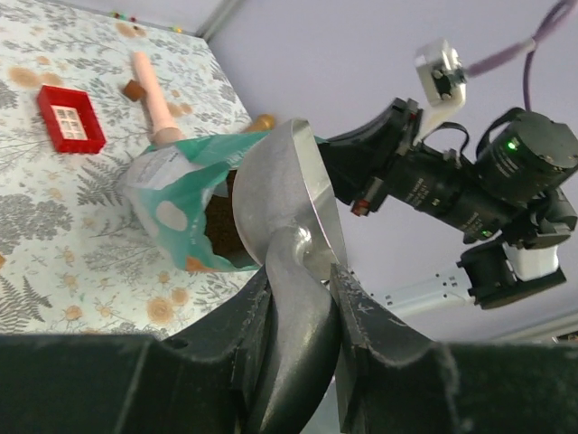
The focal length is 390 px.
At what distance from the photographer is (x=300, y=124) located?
0.598ft

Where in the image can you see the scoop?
(282, 194)

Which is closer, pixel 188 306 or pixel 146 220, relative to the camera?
pixel 146 220

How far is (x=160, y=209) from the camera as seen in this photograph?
0.458m

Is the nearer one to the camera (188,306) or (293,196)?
(293,196)

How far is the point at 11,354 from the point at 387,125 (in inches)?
12.56

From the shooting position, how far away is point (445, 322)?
0.879 meters

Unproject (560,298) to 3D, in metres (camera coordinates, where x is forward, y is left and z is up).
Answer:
(0.753, -0.553, -0.166)

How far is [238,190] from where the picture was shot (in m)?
0.175

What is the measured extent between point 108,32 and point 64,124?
29.0 cm

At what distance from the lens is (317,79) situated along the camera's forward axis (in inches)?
36.82

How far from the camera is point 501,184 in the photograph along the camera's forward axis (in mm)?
306

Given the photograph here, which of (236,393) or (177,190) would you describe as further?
(177,190)

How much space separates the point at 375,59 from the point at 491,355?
3.005 ft

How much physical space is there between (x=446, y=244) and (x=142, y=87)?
2.349ft

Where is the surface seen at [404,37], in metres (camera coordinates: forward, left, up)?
(0.815, -0.246, 0.382)

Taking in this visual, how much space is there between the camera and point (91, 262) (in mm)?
542

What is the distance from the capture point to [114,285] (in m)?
0.549
